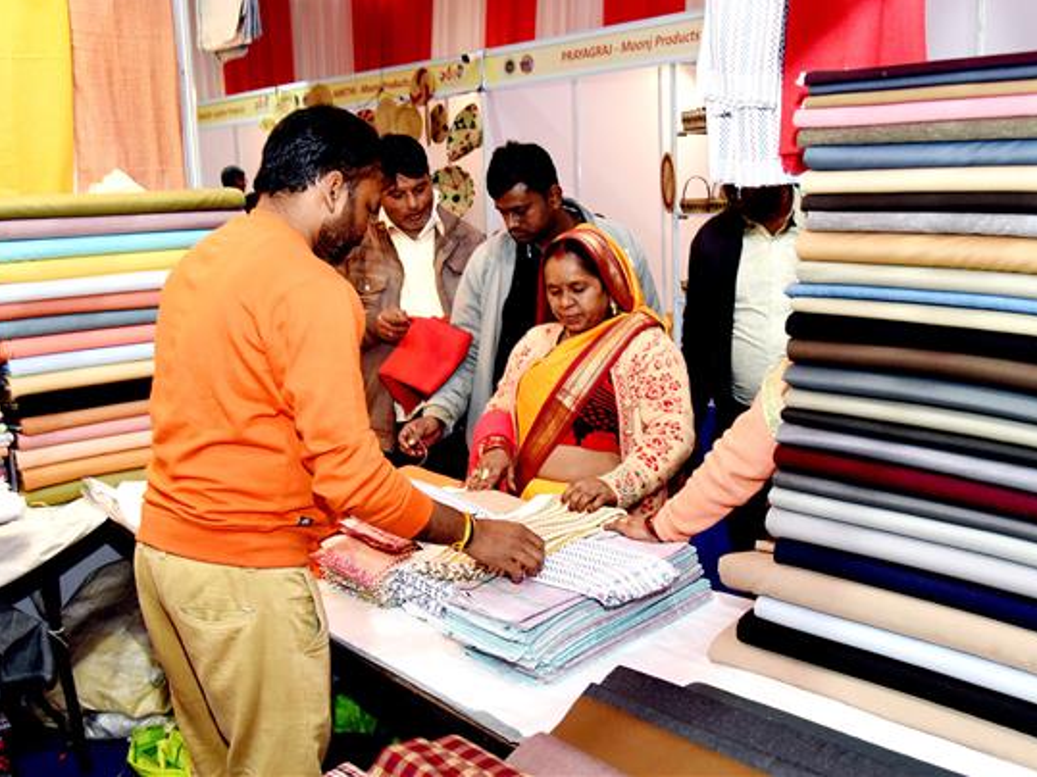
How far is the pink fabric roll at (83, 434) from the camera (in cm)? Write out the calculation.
Edge pixels: (16, 440), (150, 424)
Actual span ≈ 37.8 cm
Apparent span = √((150 - 16)² + (440 - 424)²) = 135 px
Focal length ≈ 970 px
Distance from the camera = focal length · actual span / apparent span = 970 · 37.8 / 135 = 271.6 cm
